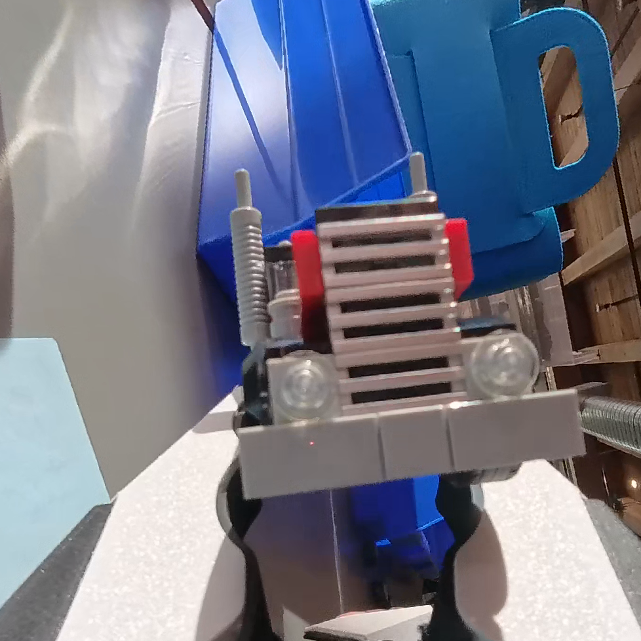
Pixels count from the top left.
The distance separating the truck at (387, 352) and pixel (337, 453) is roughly 1.7 cm.
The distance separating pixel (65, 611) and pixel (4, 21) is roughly 16.3 cm.
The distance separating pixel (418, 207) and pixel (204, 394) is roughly 14.8 cm.
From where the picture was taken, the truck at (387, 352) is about 7.8 cm away.
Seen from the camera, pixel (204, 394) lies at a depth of 21.6 cm.
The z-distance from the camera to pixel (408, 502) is 39.3 cm.
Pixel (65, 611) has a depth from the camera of 6.8 cm.
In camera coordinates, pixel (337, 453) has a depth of 6.9 cm.
